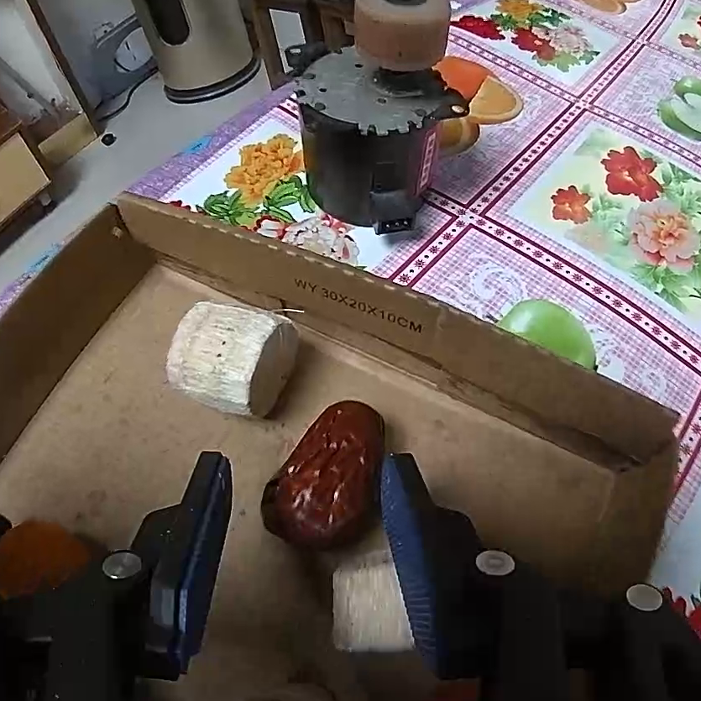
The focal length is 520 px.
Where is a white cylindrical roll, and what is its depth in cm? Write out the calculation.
Location: (234, 358)
Edge pixels: (170, 344), (291, 372)
Span in pixels = sqrt((291 - 170)**2 + (372 - 344)**2) = 124 px
Physical span ~ 3.8 cm
Distance from the camera = focal length * physical span / span in pixels = 520 * 3.8 / 124 = 15.9 cm
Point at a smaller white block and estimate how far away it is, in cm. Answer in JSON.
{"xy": [368, 601], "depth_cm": 10.9}
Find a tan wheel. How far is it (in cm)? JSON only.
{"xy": [401, 35], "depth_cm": 14.6}
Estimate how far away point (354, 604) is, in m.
0.111
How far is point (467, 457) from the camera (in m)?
0.148
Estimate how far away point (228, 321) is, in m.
0.150
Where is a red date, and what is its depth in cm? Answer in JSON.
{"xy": [326, 488], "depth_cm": 12.8}
